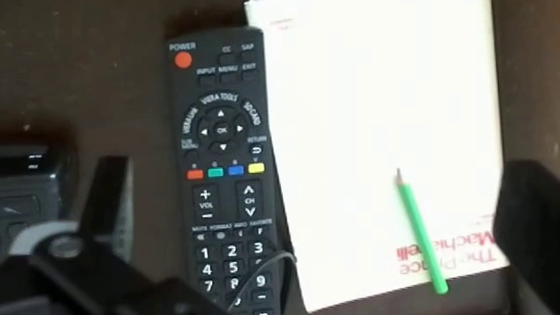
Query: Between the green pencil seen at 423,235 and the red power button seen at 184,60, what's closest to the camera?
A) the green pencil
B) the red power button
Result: B)
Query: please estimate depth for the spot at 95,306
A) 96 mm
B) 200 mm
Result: A)
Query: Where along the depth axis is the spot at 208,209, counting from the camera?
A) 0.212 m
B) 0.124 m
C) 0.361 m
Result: C)
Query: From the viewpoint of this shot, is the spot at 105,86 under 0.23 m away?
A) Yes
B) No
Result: B)
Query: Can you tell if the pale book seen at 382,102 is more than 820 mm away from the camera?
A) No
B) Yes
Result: A)
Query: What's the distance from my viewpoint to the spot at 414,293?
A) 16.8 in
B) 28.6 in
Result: A)
